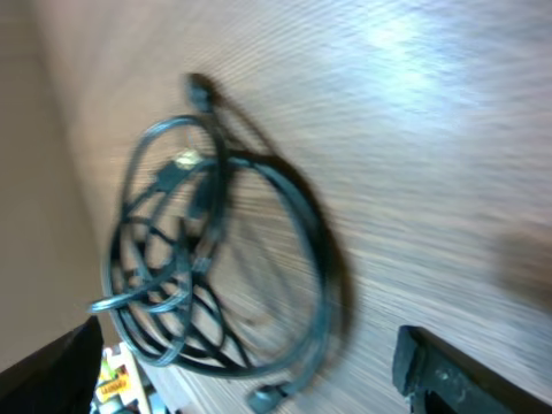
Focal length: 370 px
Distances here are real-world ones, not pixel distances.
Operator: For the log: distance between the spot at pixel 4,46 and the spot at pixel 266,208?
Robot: 80.8 cm
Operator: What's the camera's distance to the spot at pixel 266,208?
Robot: 18.2 cm
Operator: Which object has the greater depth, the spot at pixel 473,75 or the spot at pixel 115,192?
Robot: The spot at pixel 115,192
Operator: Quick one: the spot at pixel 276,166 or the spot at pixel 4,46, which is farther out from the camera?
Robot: The spot at pixel 4,46
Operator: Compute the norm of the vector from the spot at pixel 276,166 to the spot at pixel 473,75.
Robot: 8.8 cm
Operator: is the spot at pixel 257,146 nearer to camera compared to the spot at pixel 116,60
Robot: Yes
